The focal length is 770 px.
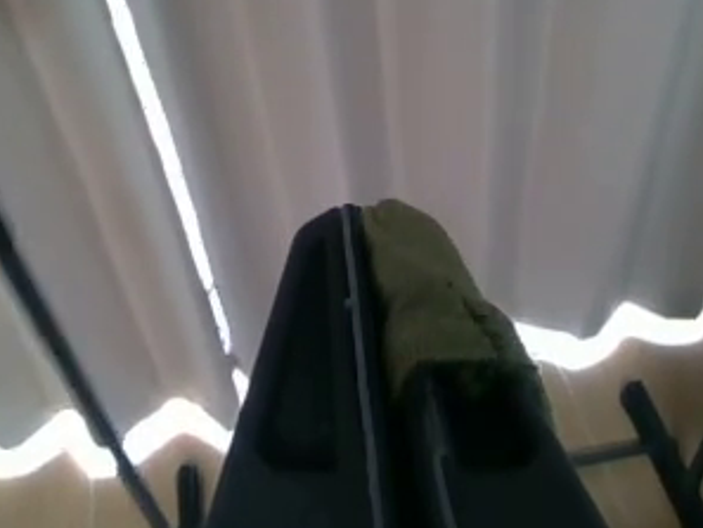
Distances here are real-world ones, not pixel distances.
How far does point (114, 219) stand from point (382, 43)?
1.214 feet

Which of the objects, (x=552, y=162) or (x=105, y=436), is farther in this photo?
(x=552, y=162)

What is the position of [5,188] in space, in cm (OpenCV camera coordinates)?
(-37.1, -8.2, 80.2)

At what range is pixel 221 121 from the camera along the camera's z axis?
81.0 centimetres

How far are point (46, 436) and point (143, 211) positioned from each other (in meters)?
0.489

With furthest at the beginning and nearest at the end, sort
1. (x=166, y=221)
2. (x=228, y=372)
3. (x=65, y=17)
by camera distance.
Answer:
(x=228, y=372) > (x=166, y=221) > (x=65, y=17)

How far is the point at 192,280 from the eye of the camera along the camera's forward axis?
0.950 meters

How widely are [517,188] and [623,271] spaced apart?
24.1 centimetres

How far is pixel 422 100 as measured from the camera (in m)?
0.840

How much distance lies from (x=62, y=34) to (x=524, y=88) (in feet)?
1.589

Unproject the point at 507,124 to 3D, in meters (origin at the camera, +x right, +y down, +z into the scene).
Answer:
(0.174, -0.157, 0.874)

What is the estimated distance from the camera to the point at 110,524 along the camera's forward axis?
1071 millimetres

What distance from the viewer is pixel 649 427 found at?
109.8 cm

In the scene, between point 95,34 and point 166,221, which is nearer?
point 95,34

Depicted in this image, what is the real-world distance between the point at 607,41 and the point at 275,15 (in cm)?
35.3

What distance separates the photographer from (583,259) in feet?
3.458

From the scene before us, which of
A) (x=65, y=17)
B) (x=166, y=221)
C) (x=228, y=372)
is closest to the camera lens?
(x=65, y=17)

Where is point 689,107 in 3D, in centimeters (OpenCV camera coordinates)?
(39.1, -18.2, 90.9)

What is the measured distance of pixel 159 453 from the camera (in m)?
1.139

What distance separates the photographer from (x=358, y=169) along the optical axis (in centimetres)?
87.9

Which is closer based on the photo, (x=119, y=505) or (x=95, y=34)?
(x=95, y=34)

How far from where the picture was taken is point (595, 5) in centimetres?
79.8

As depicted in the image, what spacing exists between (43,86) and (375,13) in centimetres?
34.4
